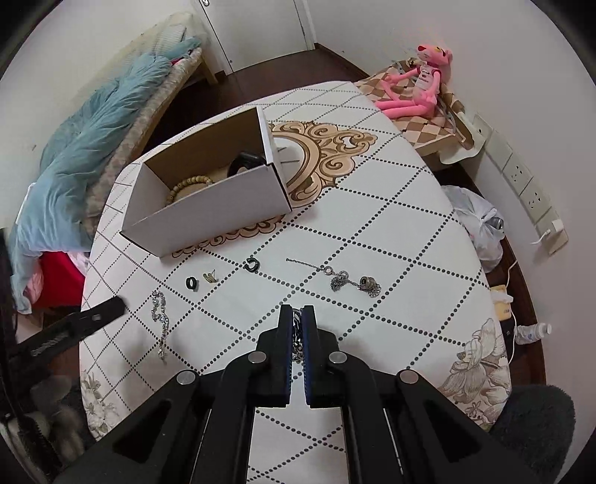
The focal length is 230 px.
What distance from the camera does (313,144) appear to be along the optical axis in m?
0.276

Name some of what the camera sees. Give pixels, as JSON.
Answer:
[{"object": "silver chain", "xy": [296, 334]}]

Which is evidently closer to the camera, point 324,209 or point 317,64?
point 324,209

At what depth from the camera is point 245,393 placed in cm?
6.1

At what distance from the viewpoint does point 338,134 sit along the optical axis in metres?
0.276

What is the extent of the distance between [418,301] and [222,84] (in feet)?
7.602

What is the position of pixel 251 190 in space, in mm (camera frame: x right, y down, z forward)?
(-39, -55, 195)

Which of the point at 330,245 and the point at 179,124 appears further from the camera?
the point at 179,124

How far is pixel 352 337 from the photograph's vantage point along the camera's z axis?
172 millimetres

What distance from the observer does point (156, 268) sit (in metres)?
0.250

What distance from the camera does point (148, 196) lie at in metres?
0.250

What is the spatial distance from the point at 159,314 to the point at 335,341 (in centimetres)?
21.6

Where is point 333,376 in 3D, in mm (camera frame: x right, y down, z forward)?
(13, 44, 73)

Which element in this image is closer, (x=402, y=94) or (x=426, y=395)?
(x=426, y=395)

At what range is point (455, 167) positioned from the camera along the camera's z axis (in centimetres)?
63.9

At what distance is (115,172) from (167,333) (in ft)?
2.002

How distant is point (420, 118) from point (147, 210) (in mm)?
770

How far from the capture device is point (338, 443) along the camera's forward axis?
0.441 ft
